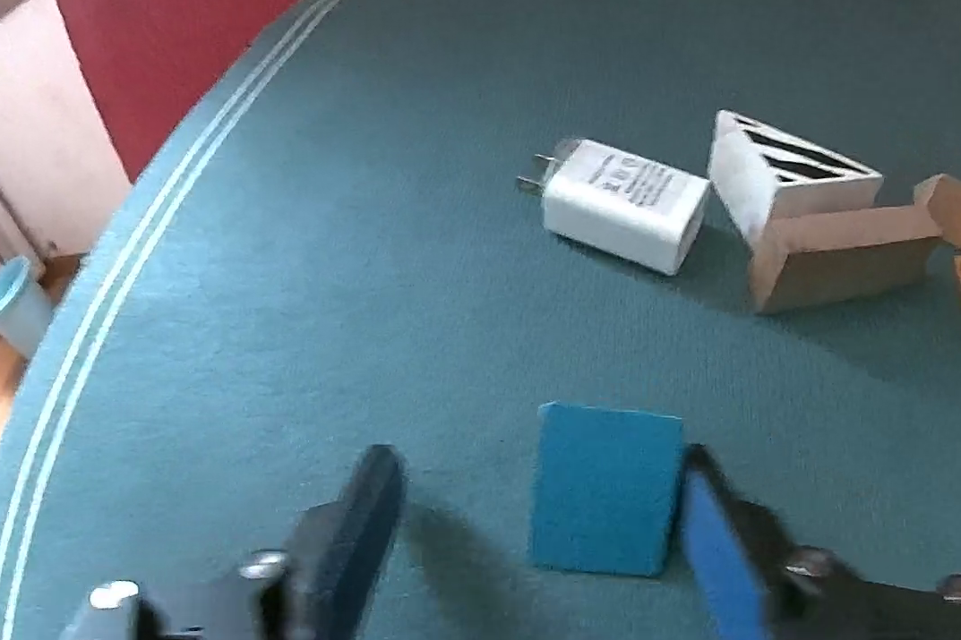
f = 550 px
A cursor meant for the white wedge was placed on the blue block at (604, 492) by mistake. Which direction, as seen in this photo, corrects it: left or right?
right
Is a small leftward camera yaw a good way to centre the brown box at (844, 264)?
no
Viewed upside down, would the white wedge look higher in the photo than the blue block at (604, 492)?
no
